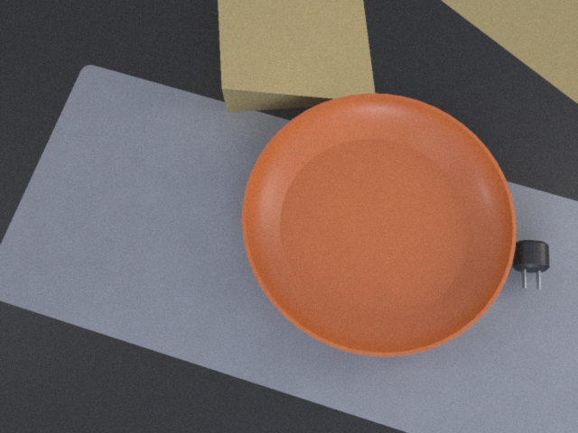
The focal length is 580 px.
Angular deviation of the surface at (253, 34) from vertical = 72 degrees
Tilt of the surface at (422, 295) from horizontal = 0 degrees
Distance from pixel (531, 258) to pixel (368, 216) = 147 millimetres
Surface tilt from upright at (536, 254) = 90 degrees
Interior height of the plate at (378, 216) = 30 millimetres
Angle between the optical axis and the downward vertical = 16 degrees
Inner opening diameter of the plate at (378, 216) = 236 millimetres
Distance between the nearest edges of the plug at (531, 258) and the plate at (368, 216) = 9 millimetres
